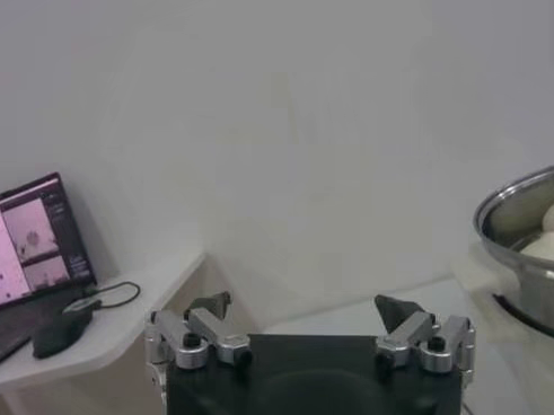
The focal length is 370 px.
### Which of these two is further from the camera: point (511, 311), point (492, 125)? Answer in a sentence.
I'd go with point (492, 125).

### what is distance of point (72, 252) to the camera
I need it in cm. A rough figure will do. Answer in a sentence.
Point (72, 252) sits about 81 centimeters away.

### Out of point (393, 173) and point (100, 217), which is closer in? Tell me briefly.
Closer: point (393, 173)

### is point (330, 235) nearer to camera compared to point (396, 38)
No

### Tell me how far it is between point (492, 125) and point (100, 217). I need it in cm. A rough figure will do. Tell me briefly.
approx 81 centimeters

